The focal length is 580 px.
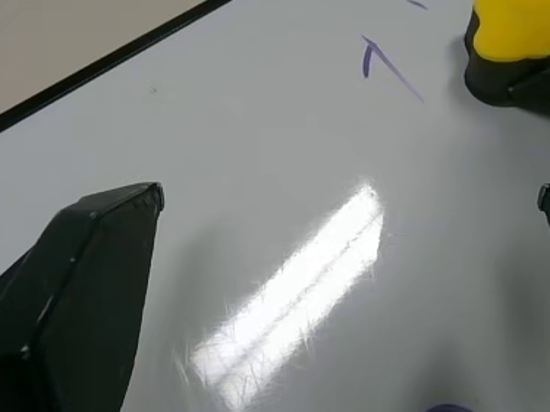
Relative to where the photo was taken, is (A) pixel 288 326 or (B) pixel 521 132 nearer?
(A) pixel 288 326

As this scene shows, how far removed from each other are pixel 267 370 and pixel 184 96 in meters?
0.081

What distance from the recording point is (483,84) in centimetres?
17.4

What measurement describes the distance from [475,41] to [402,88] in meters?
0.027

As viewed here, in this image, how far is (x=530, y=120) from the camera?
18.3 centimetres

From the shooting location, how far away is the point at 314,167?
160mm

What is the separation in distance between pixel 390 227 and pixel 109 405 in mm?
90

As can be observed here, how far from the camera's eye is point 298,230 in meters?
0.147

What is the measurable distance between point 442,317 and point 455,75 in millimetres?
90

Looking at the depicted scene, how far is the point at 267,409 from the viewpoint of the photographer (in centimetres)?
12.2

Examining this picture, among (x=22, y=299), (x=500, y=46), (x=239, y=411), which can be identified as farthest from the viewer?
(x=500, y=46)

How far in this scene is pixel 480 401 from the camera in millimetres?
124

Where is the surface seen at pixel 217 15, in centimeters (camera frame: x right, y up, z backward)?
(-1.9, 6.3, -18.8)

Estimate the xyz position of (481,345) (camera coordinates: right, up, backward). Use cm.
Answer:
(4.7, -3.1, -13.1)

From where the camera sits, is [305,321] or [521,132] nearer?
[305,321]

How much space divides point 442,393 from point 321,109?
8.7 centimetres

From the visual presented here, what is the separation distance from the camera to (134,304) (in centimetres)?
9.1

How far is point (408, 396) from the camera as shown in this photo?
125 mm

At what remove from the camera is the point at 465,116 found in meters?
0.180

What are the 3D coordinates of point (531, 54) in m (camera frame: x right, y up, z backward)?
(0.076, 0.045, -0.163)

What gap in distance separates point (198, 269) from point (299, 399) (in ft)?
0.123

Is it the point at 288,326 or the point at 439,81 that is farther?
the point at 439,81

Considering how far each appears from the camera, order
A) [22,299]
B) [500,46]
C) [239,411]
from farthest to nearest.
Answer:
[500,46] → [239,411] → [22,299]
